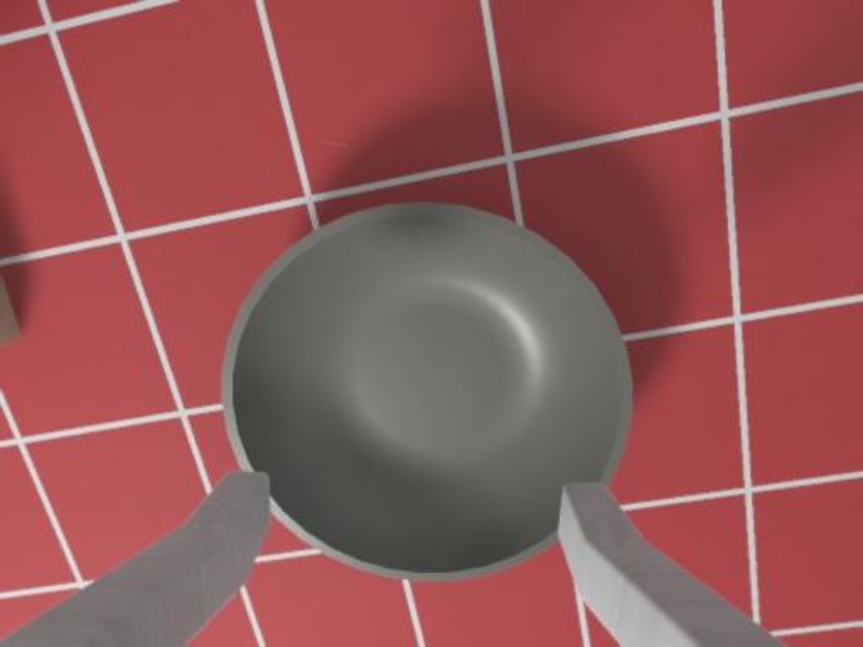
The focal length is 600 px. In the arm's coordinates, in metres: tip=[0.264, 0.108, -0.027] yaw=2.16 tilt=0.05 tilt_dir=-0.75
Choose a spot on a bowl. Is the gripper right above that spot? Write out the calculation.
Bowl: pixel (425, 390)
Where the gripper would land: (430, 391)
Error right in the image ≈ -0.002 m
Error up in the image ≈ 0.000 m
Image right, in the arm's axes = (cos(yaw), sin(yaw)) = (cos(2.16), sin(2.16)) = (-0.556, 0.831)
Image up, in the arm's axes = (-sin(yaw), cos(yaw)) = (-0.831, -0.556)
Move = error right * image right + error up * image up = -0.002 * (-0.556, 0.831) + 0.000 * (-0.831, -0.556) = (0.001, -0.002) m
New position = tip + move = (0.264, 0.108) + (0.001, -0.002) = (0.265, 0.106) m
Length of the move = sqrt(0.001^2 + (-0.002)^2) = 0.002 m
Lined up (within 0.02 m)? 0.002 < 0.02, so yes
